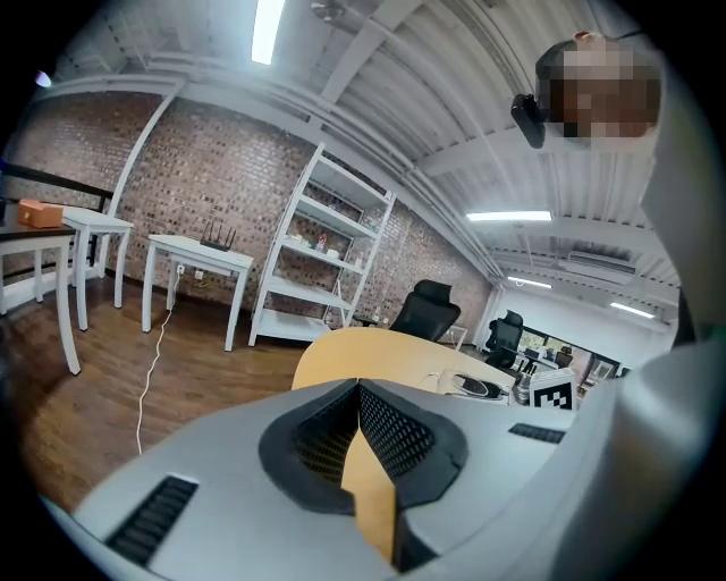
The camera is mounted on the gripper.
From where this photo was taken, how far away is pixel (314, 186)? Use centimetres. Round it.
Answer:
around 203 centimetres
From where this photo was taken, how far away is pixel (489, 276)? Use centimetres. Round it.
Answer:
around 517 centimetres
From where this photo was taken, how far away is pixel (361, 210)? Use centimetres. Round it.
Answer:
around 240 centimetres
From where this photo was taken, how far away is pixel (386, 321)? Use centimetres. Round it.
Answer:
around 327 centimetres
From where this photo was taken, how far away is pixel (501, 217)? Use centimetres. Round it.
Answer:
around 192 centimetres
From where this photo was taken, how far away is pixel (266, 240)? Use centimetres. Round it.
Answer:
around 194 centimetres
Estimate how far from the lens pixel (398, 193) is. Use centimetres. Round it.
Answer:
around 271 centimetres
How distant is pixel (398, 193) from pixel (314, 186)? Use centimetres. Round it.
Answer:
around 145 centimetres
